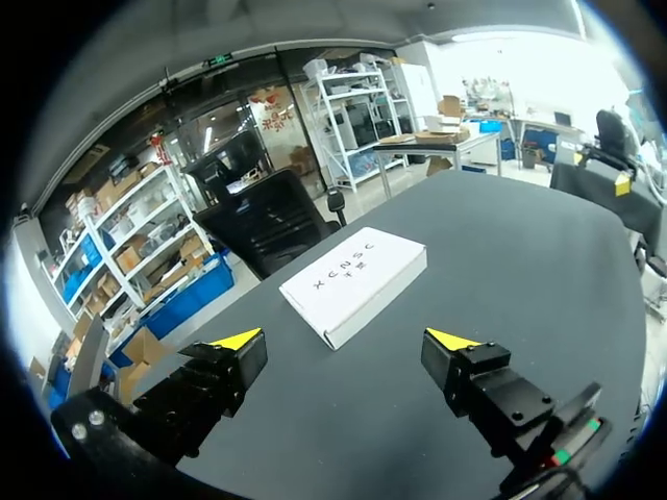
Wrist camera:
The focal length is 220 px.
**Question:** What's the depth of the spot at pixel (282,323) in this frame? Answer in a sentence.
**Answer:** From the lens, the spot at pixel (282,323) is about 34.5cm away.

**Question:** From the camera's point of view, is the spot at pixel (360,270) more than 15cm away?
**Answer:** Yes.

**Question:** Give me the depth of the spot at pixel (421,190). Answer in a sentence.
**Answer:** Measured from the camera, the spot at pixel (421,190) is 60.6cm away.

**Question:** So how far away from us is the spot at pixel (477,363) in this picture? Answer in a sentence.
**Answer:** Relative to the camera, the spot at pixel (477,363) sits at a depth of 6.0cm.

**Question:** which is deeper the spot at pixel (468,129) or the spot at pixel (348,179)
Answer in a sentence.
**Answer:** For the spot at pixel (468,129) versus the spot at pixel (348,179), the deeper object is the spot at pixel (348,179).

